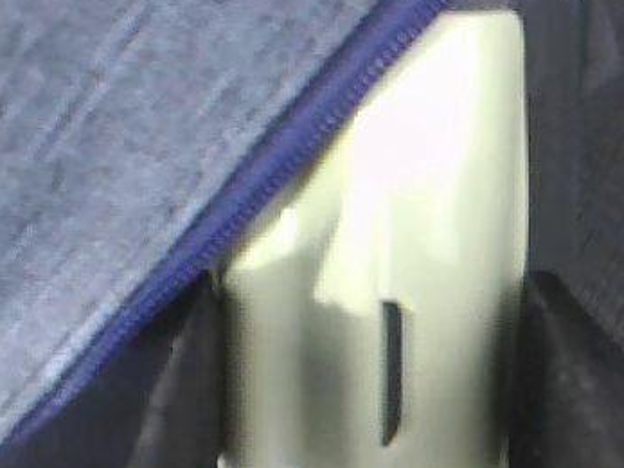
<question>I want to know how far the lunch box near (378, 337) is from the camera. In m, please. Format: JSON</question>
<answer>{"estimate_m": 0.100}</answer>
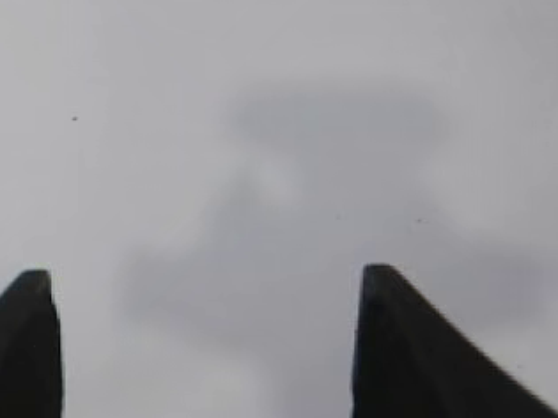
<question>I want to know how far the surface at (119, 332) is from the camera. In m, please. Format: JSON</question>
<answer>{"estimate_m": 0.357}</answer>
